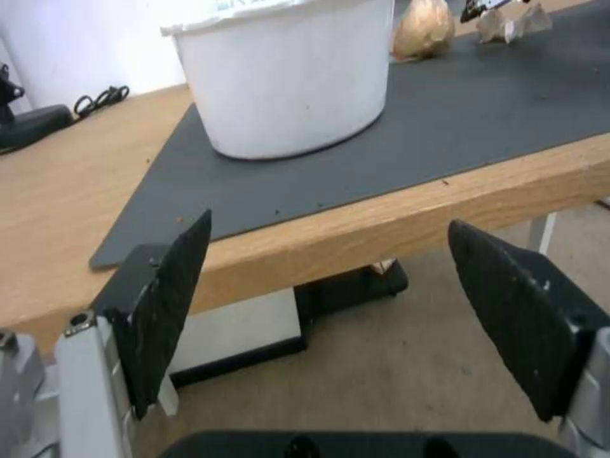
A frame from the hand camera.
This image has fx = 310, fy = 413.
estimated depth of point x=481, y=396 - 35.6 in
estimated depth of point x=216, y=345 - 43.4 in
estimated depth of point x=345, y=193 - 8.4 in
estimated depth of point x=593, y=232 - 51.1 in
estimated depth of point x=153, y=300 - 3.4 in
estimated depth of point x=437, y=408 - 35.4 in
